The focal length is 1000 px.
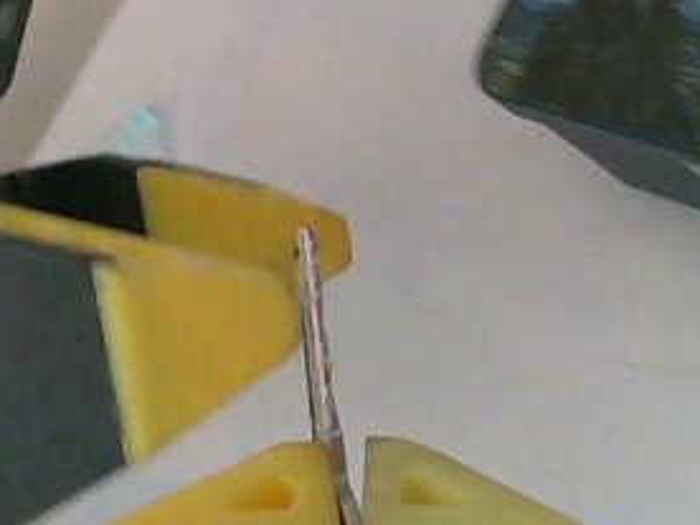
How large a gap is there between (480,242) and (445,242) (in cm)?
1.7

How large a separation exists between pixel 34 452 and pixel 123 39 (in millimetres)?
501

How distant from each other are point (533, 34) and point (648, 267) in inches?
3.40

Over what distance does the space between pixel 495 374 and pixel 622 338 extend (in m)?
0.047

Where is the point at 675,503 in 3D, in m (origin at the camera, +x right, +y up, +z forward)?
(0.090, -0.066, 0.285)

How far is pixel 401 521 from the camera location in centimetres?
7.8

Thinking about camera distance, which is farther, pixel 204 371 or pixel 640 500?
pixel 640 500

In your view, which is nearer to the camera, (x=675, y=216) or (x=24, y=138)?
(x=675, y=216)

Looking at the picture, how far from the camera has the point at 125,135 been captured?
1.882 ft

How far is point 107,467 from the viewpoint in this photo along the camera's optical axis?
17.2cm

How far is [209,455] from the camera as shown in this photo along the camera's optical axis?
1.415 ft

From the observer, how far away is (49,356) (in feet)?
0.558

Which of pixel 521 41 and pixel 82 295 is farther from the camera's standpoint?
pixel 521 41

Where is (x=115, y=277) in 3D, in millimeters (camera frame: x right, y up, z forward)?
(-39, -2, 167)

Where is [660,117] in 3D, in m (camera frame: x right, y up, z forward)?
(0.074, 0.035, 0.237)

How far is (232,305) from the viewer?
18.0 cm

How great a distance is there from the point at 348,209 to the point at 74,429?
25.9cm

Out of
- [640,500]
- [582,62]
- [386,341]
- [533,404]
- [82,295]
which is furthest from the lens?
[386,341]

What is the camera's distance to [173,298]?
0.567ft

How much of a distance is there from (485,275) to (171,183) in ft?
0.428

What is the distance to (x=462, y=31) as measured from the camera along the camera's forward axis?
408mm

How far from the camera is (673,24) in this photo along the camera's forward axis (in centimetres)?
24.2

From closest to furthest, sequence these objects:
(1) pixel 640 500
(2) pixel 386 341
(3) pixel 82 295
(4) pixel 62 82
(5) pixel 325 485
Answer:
(5) pixel 325 485
(3) pixel 82 295
(1) pixel 640 500
(2) pixel 386 341
(4) pixel 62 82
